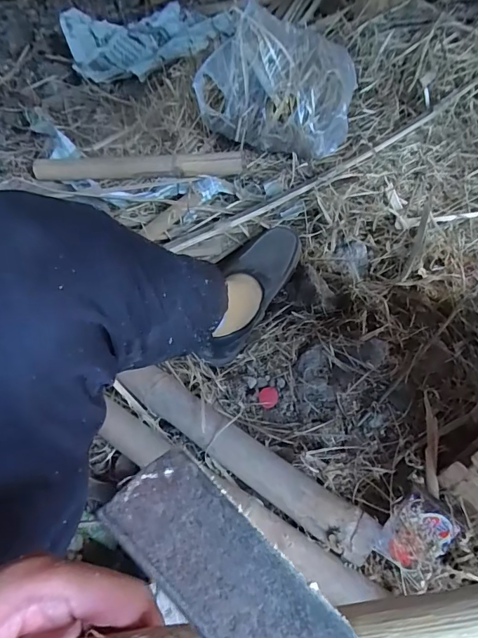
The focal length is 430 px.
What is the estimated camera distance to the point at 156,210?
832 mm

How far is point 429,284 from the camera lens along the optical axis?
708mm

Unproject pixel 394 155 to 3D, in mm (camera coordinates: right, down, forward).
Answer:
(300, -315, 818)

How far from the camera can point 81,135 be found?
105.7 cm

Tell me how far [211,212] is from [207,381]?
328mm

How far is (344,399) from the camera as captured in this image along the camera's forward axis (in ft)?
2.08

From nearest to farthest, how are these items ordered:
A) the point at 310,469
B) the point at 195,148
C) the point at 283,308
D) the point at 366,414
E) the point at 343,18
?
the point at 310,469 < the point at 366,414 < the point at 283,308 < the point at 195,148 < the point at 343,18

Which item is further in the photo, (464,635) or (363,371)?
(363,371)

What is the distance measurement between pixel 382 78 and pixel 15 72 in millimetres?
1009

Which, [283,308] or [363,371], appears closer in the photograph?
[363,371]

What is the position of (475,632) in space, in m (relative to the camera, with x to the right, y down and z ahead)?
(0.067, 0.088, 0.118)

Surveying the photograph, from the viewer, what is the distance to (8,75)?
124.1 centimetres

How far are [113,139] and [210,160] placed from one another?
272mm

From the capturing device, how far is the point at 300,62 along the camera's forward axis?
0.78 meters

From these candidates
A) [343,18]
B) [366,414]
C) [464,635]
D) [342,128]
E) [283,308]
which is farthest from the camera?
[343,18]

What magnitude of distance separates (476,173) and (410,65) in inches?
11.62

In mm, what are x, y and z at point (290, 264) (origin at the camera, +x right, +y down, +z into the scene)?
(86, -90, 707)

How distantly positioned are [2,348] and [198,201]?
0.64m

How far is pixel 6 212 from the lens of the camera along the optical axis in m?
0.23

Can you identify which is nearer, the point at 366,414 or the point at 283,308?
the point at 366,414

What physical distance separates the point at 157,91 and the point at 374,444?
3.093ft

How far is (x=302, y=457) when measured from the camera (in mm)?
555

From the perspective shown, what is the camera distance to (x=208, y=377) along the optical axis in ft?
2.10
